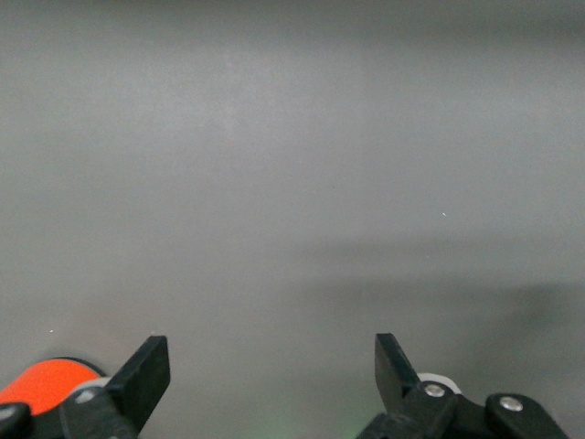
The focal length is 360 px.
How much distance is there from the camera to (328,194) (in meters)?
0.59

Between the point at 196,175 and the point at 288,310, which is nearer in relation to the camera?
the point at 196,175

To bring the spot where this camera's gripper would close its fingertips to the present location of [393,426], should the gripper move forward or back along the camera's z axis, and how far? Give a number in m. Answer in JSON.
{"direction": "back", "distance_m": 0.080}

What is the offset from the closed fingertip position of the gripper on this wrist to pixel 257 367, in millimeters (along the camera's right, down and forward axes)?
(-60, 202, 484)

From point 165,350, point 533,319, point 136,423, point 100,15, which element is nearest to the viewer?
point 136,423

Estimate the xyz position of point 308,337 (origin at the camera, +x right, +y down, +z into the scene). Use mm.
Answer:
(24, 206, 636)

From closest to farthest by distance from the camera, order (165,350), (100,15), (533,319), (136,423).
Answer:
(136,423)
(165,350)
(100,15)
(533,319)

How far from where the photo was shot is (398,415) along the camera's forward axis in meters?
0.09

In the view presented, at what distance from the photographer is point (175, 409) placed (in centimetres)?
66.9

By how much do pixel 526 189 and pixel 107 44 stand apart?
71.2 centimetres

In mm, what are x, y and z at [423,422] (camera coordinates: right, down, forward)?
(34, 52, 92)

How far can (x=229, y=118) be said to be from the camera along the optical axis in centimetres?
56.5

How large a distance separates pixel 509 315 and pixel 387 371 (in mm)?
609

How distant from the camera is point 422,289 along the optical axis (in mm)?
616

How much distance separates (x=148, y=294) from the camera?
0.62 meters

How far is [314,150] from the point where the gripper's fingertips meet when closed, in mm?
449

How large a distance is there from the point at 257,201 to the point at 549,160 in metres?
0.48

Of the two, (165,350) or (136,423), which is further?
(165,350)

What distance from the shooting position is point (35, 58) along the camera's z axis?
551 millimetres

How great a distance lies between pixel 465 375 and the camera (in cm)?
64.7

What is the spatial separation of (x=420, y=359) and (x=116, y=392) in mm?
629

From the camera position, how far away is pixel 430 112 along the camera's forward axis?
22.05 inches

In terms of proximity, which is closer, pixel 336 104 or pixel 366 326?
pixel 336 104

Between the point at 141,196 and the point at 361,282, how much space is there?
15.80 inches

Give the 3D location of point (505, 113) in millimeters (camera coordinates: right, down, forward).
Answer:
(335, -174, 559)

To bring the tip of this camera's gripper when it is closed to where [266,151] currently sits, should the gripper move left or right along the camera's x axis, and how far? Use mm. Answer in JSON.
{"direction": "left", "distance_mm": 37}

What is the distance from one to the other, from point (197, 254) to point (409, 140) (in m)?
0.40
